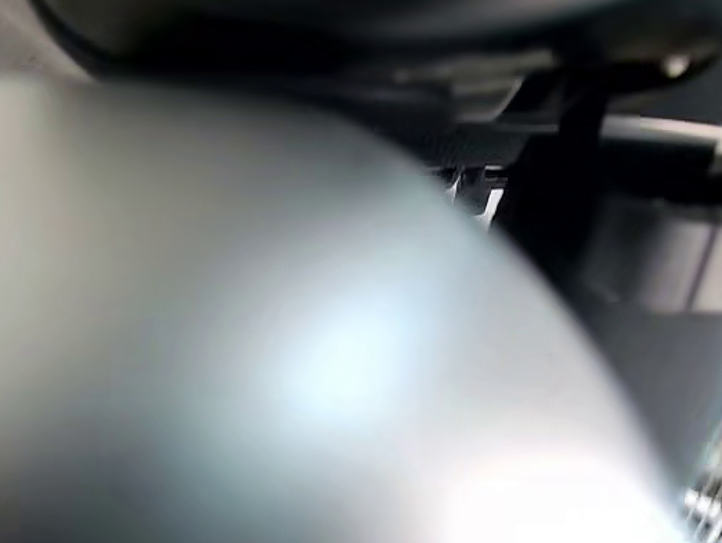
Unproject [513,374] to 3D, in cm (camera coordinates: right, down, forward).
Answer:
(1.8, 1.2, 4.7)

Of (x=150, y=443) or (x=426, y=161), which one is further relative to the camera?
(x=426, y=161)

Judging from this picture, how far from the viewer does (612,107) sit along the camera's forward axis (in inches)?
1.70

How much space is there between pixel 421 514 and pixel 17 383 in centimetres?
4.2

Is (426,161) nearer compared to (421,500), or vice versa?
(421,500)

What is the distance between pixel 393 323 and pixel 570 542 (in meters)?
0.031

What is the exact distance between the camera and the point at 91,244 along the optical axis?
0.049 m

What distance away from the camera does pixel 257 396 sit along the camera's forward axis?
0.043m

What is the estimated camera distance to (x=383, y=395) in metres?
0.044

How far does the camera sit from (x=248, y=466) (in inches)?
1.60

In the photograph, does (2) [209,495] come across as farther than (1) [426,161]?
No

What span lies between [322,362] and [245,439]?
11 mm

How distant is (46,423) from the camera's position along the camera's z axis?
0.134ft

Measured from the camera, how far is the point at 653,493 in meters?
0.043

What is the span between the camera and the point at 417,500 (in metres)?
0.041

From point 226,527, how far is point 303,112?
0.150ft

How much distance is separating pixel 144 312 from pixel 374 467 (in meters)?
0.030

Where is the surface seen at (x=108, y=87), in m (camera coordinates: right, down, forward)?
(-0.031, -0.022, 0.055)

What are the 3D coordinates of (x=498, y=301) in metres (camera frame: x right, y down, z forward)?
(0.018, 0.004, 0.051)

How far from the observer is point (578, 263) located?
0.044 m

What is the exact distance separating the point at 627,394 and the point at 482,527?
22 mm
